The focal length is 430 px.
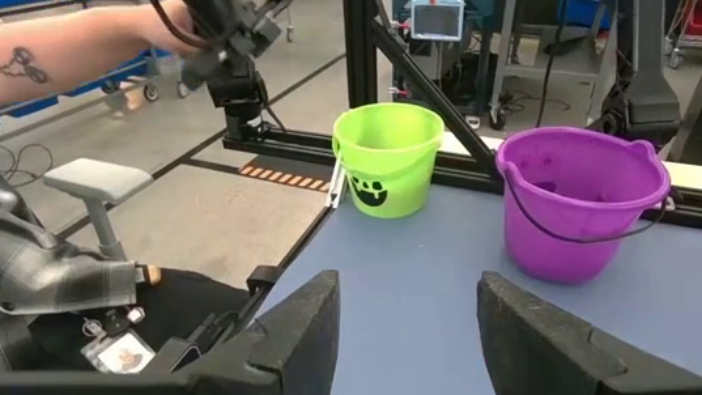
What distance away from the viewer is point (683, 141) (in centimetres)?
204.0

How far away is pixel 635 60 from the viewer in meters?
0.49

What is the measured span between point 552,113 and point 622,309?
2.72 m

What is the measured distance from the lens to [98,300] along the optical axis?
686 millimetres

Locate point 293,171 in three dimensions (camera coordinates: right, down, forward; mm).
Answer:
(-314, -139, 2366)

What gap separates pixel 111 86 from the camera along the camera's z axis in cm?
326.1

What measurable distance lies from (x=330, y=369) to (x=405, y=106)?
55.0 centimetres

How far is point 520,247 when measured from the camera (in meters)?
0.46

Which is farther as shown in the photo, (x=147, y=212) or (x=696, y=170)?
(x=147, y=212)

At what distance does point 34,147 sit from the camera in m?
2.85

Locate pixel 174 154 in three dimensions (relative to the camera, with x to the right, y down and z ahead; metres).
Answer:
(-1.079, -0.259, 2.655)

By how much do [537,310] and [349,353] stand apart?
357mm

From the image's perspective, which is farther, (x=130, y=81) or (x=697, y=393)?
(x=130, y=81)

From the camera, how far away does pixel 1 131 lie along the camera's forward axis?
2.81 meters

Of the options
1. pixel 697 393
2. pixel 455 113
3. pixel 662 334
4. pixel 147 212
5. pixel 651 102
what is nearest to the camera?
pixel 697 393

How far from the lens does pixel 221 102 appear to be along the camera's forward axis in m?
0.72

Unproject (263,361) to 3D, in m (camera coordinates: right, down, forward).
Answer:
(-0.013, 0.024, 0.060)

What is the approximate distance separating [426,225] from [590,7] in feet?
10.30

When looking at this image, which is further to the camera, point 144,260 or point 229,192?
point 229,192

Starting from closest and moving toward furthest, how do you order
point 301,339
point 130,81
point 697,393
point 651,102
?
point 697,393, point 301,339, point 651,102, point 130,81

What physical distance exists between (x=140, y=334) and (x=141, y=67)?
325.2 centimetres

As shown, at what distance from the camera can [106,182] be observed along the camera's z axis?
32.10 inches

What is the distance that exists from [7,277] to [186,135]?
237.4 centimetres
